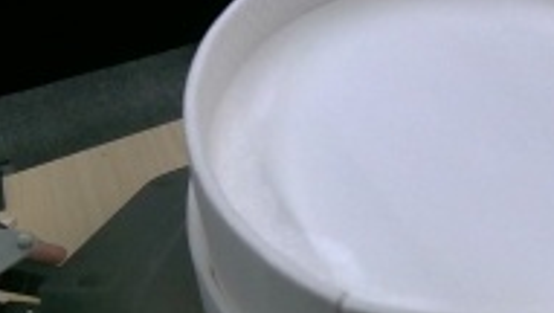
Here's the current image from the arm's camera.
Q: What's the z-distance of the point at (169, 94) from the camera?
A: 6ft.
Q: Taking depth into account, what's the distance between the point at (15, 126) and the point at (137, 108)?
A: It comes to 1ft.
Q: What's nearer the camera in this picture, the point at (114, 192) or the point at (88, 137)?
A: The point at (114, 192), by the look of it.
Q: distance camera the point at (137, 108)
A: Around 5ft.
